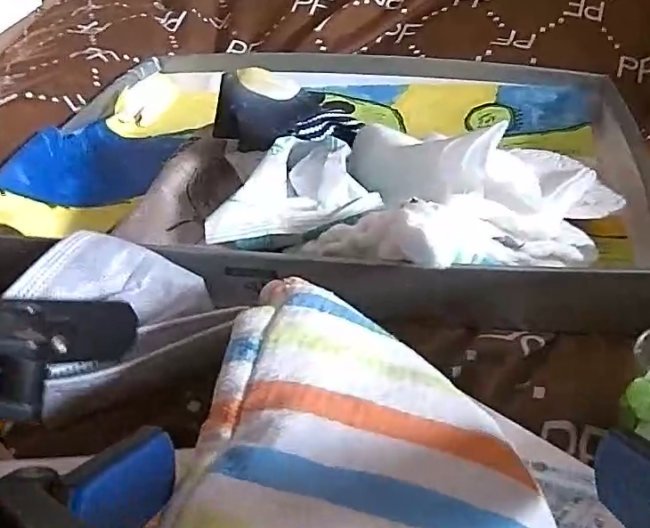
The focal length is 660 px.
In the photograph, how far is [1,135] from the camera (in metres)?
0.393

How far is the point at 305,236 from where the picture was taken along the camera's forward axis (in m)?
0.287

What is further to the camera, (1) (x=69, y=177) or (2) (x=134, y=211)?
(1) (x=69, y=177)

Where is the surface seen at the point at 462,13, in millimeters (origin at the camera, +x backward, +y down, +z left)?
(-528, -215, -114)

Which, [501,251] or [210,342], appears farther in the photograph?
[501,251]

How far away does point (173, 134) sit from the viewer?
0.462 m

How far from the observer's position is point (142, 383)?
8.90 inches

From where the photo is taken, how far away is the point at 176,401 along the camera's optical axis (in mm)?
236

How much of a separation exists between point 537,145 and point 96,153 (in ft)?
0.965

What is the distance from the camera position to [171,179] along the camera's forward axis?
32.1cm

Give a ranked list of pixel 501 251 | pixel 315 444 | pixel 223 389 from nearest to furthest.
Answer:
1. pixel 315 444
2. pixel 223 389
3. pixel 501 251

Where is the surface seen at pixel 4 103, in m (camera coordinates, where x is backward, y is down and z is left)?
(-0.408, -0.109, 0.223)

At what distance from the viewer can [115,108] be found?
0.455 metres

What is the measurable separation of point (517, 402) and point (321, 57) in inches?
12.93

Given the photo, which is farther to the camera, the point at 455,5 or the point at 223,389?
the point at 455,5

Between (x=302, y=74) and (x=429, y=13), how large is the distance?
0.449 ft

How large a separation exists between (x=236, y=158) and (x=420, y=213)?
129 mm

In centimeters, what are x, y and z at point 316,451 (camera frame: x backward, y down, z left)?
(-15.2, 4.4, 0.2)

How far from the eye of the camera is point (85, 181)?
0.403 metres

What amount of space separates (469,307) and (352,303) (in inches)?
1.95

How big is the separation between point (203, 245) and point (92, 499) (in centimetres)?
20.7

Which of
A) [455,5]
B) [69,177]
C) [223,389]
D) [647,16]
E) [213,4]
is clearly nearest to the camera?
[223,389]

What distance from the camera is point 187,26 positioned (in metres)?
0.571
